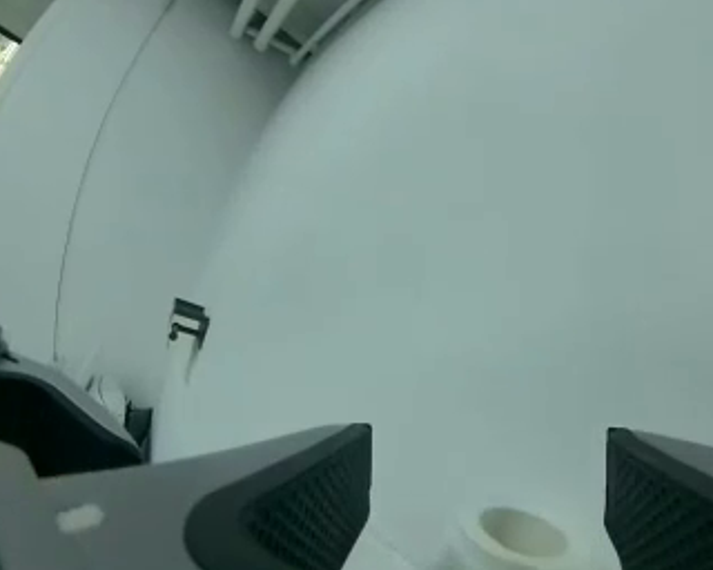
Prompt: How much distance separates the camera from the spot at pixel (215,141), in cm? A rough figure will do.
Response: ~206 centimetres

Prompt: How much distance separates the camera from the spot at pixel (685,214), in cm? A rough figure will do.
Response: ~12 centimetres

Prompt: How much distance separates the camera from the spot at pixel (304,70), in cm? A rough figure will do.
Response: ~198 centimetres

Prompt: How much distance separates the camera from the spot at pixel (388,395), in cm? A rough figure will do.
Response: ~27 centimetres

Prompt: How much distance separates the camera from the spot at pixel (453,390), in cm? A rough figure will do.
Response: ~22 centimetres

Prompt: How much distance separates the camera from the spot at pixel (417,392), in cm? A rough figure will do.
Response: ~25 centimetres

